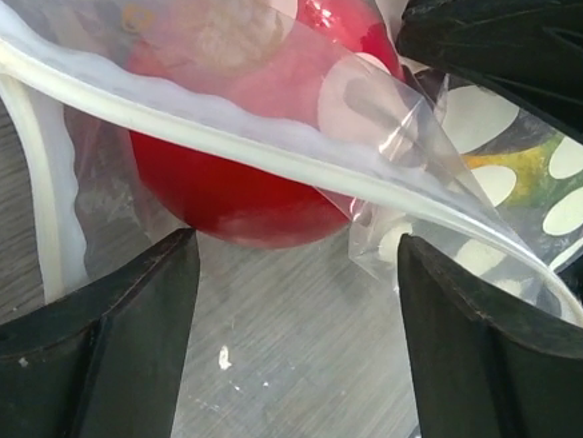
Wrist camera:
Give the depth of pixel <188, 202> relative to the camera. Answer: 12.6 cm
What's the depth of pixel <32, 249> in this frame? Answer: 15.1 cm
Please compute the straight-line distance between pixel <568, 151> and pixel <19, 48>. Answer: 17.1 cm
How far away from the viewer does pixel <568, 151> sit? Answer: 17.8 cm
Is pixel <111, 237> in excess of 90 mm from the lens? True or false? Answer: True
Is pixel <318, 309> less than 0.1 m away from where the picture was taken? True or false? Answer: False
